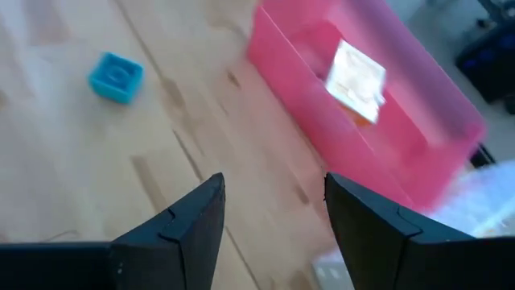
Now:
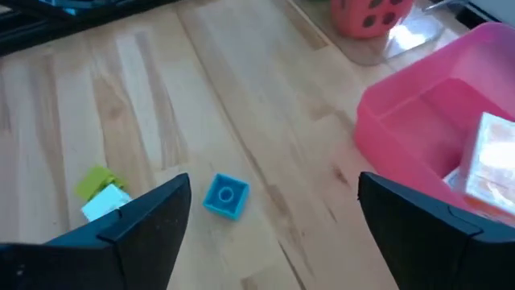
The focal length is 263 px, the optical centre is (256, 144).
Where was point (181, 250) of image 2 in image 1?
[59, 130]
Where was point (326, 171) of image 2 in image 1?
[221, 74]
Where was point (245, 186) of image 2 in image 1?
[139, 69]
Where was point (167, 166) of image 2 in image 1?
[37, 42]
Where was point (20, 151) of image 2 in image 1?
out of view
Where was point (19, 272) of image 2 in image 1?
on the gripper
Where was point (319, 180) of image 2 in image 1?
[214, 80]
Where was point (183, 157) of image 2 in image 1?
[61, 37]
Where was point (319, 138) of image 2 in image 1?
[216, 45]
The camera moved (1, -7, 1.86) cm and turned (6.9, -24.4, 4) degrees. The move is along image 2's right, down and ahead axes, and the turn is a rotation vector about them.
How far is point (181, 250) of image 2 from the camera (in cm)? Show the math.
Same point in image 1: (59, 130)
Lens distortion: small
Without the rotation = (59, 130) rotated by (-6.9, 24.4, -4) degrees = (198, 170)
Parallax in y = 170 − 250 = -80 px
Pixels from centre = 170 − 144 = 26 px
Depth = (focal length × move down − pixels from centre × move ahead) ÷ parallax = (263 × (-7) − 26 × 1.86) ÷ (-80) = (-1841 − 48.36) ÷ (-80) = -1889.36 ÷ (-80) = 23.6 cm
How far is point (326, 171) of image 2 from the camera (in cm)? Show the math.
Same point in image 1: (221, 74)
Lens distortion: small
Without the rotation = (221, 74) rotated by (-6.9, 24.4, -4) degrees = (331, 104)
Parallax in y = 104 − 171 = -67 px
Pixels from centre = 104 − 144 = -40 px
Depth = (focal length × move down − pixels from centre × move ahead) ÷ parallax = (263 × (-7) − (-40) × 1.86) ÷ (-67) = (-1841 − (-74.4)) ÷ (-67) = -1766.6 ÷ (-67) = 26.4 cm
